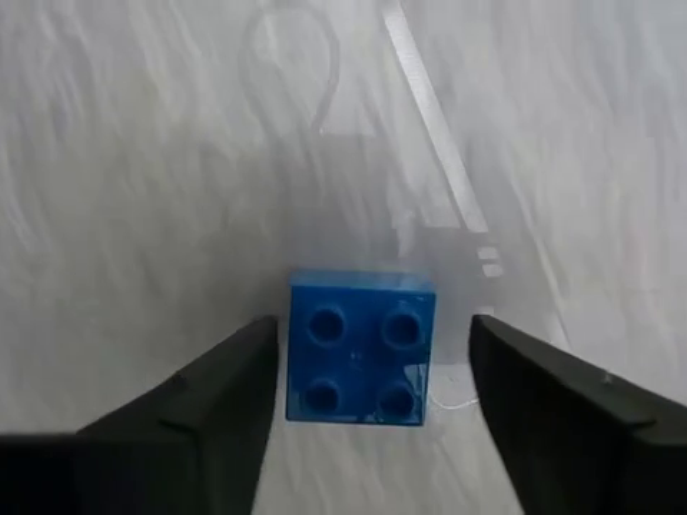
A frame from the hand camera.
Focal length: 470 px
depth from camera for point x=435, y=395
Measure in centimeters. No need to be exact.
13 centimeters
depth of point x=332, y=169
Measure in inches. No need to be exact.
5 inches
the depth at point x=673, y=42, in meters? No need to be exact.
0.12 meters
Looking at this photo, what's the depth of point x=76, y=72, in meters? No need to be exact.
0.11 meters
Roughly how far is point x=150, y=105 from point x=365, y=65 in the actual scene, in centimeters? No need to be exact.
5 centimeters
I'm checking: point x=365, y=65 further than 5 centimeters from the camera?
yes
